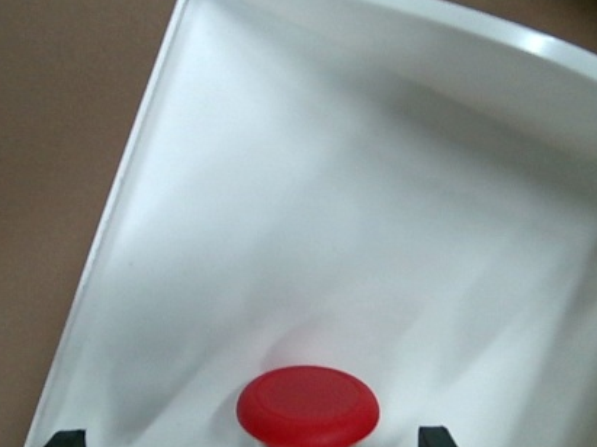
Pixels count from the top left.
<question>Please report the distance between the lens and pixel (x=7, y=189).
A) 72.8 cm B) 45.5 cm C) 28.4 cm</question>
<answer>C) 28.4 cm</answer>
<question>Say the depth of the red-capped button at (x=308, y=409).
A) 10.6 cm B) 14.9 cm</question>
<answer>B) 14.9 cm</answer>
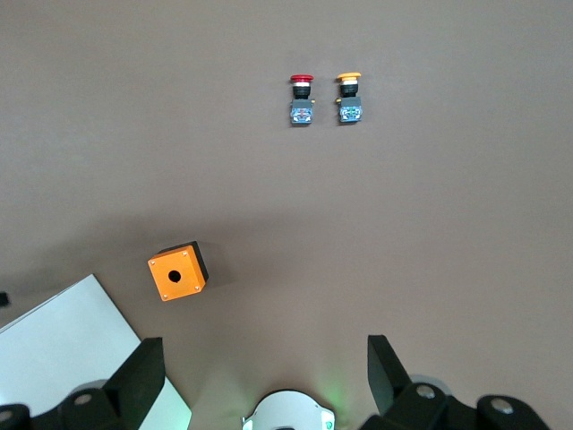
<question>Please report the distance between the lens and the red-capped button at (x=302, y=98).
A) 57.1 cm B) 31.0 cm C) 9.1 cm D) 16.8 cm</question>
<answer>A) 57.1 cm</answer>
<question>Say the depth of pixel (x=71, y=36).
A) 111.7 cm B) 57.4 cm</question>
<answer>B) 57.4 cm</answer>
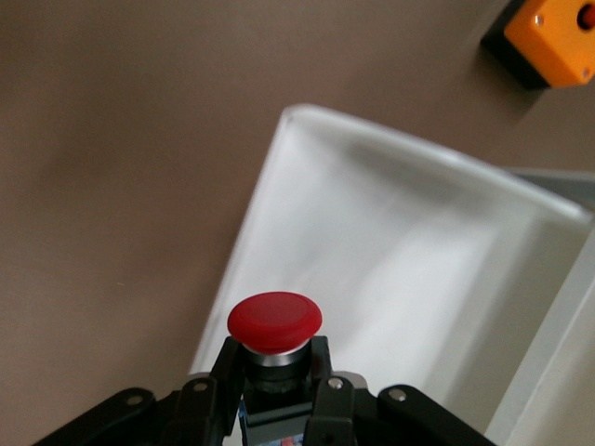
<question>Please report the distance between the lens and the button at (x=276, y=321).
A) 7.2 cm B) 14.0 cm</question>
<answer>B) 14.0 cm</answer>
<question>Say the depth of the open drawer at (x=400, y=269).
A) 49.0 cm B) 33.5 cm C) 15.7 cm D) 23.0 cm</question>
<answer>D) 23.0 cm</answer>
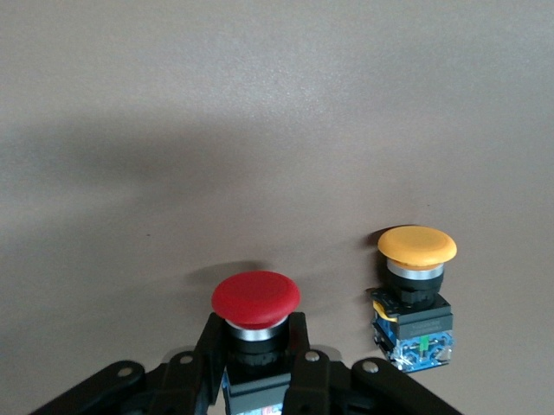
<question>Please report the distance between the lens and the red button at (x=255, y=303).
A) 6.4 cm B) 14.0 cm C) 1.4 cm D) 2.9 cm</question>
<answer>B) 14.0 cm</answer>
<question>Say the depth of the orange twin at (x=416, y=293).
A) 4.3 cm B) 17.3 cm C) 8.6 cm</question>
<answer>B) 17.3 cm</answer>
